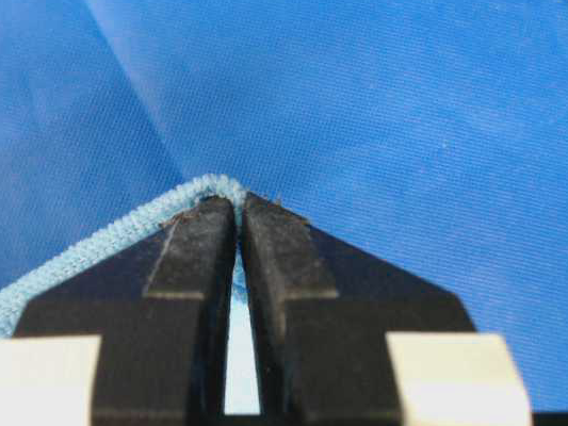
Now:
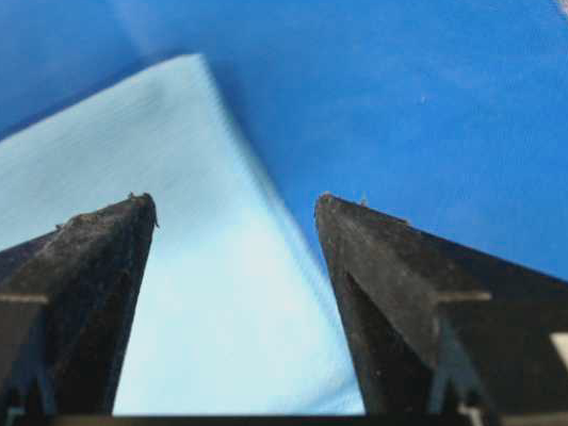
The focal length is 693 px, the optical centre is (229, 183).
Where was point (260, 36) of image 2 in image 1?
[266, 73]
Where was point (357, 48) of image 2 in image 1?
[373, 88]
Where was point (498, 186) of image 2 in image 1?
[525, 244]
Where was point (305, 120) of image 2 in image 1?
[314, 168]
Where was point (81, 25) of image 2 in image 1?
[68, 58]
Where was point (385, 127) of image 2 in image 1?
[402, 176]
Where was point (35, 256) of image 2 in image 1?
on the gripper
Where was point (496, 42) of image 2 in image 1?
[525, 82]
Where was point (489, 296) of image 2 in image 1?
on the gripper
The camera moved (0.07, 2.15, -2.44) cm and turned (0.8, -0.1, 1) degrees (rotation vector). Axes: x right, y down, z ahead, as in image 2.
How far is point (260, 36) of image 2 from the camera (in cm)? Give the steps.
Match in image 1: (266, 73)
Lens distortion: small
Without the rotation = (266, 73) rotated by (-0.8, 0.1, -1) degrees = (265, 82)
Parallax in y = 82 - 36 = 46 px
Pixels from centre = 82 - 183 = -101 px
Depth = (focal length * move down - pixels from centre * move ahead) / parallax = (693 * 2.15 - (-101) * (-2.44)) / 46 = (1489.95 - 246.44) / 46 = 1243.51 / 46 = 27.0 cm
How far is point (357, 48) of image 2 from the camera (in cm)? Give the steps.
Match in image 1: (373, 88)
Lens distortion: small
Without the rotation = (373, 88) rotated by (-0.8, 0.1, -1) degrees = (372, 95)
Parallax in y = 95 - 48 = 47 px
Pixels from centre = 95 - 183 = -88 px
Depth = (focal length * move down - pixels from centre * move ahead) / parallax = (693 * 2.15 - (-88) * (-2.44)) / 47 = (1489.95 - 214.72) / 47 = 1275.23 / 47 = 27.1 cm
